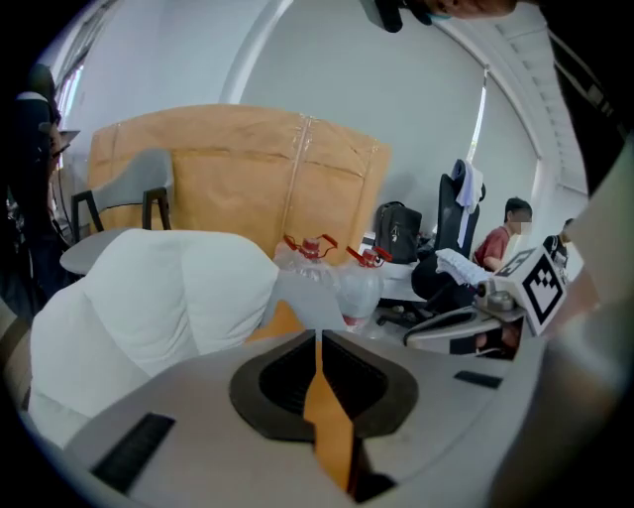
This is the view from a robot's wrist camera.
The spot at x=309, y=271 has a depth from the camera of 509 millimeters.
The distance between the lens and the spot at x=374, y=218 is 1015 millimeters.
The distance from the spot at x=374, y=218 to the spot at x=402, y=207 is 205 millimeters.
Looking at the spot at x=205, y=351 and the spot at x=402, y=207, what sits nearer the lens is the spot at x=205, y=351.
